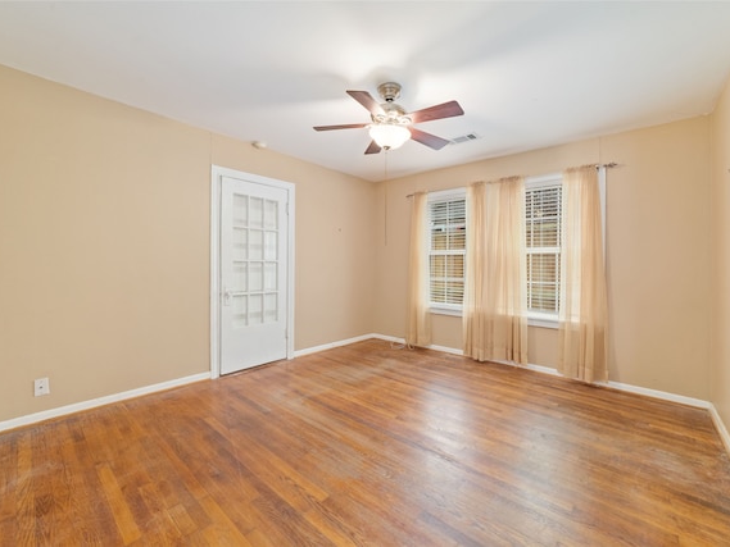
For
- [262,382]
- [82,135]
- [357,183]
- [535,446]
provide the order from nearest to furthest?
[535,446], [82,135], [262,382], [357,183]

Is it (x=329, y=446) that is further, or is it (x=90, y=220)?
(x=90, y=220)

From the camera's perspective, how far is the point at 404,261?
5285 mm

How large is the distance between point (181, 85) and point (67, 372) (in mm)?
2535

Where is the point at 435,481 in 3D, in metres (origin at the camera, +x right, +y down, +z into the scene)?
(0.42, 1.23, 1.93)

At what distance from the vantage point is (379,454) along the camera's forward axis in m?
2.21

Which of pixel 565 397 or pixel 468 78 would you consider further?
pixel 565 397

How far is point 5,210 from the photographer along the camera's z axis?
2.39 metres

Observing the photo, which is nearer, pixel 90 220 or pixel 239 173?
pixel 90 220

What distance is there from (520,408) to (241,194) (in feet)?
12.1

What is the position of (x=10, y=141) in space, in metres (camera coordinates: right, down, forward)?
(-2.65, -0.99, 2.41)

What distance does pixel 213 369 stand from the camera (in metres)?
3.59

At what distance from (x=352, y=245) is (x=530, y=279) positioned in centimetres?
262

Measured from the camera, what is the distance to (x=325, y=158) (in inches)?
172

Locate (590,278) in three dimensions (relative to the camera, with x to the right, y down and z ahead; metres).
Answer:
(2.39, 0.05, 3.46)

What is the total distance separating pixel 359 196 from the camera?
535cm

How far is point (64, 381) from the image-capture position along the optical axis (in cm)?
266

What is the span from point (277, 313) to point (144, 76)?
275cm

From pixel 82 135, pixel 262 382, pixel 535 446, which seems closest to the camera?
pixel 535 446

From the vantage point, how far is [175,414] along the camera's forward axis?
2.74 meters

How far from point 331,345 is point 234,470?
9.67 feet

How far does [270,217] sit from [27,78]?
2.29 m

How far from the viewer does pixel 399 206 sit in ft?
17.5
